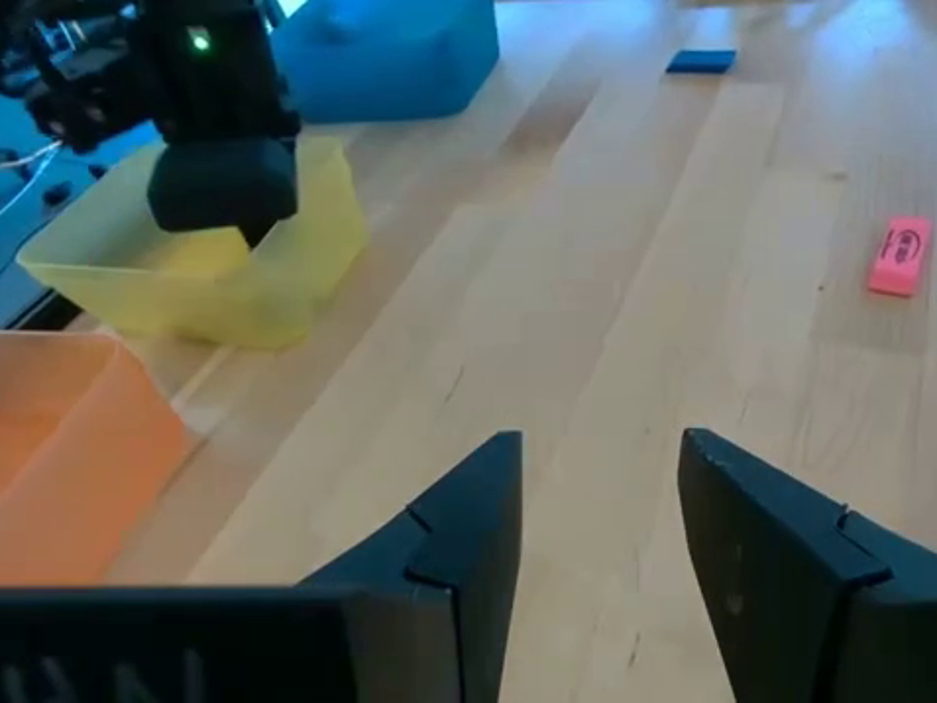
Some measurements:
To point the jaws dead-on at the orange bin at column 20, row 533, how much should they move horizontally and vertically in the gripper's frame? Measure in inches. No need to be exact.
9 inches to the left; 4 inches down.
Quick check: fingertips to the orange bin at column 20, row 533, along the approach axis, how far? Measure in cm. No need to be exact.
~13 centimetres.
